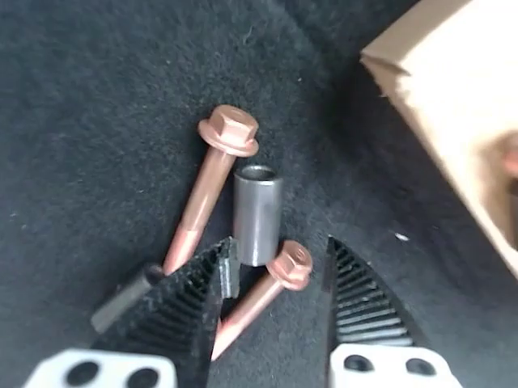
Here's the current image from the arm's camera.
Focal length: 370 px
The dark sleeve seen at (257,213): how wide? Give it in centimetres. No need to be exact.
It measures about 2cm.

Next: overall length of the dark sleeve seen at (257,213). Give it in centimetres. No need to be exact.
It's about 4cm long.

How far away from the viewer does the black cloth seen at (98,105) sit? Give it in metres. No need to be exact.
That's 0.14m.

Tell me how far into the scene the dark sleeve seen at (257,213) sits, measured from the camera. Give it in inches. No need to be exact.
That's 5in.

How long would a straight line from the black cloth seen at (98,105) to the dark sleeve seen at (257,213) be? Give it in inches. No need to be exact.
Around 3in, point to point.

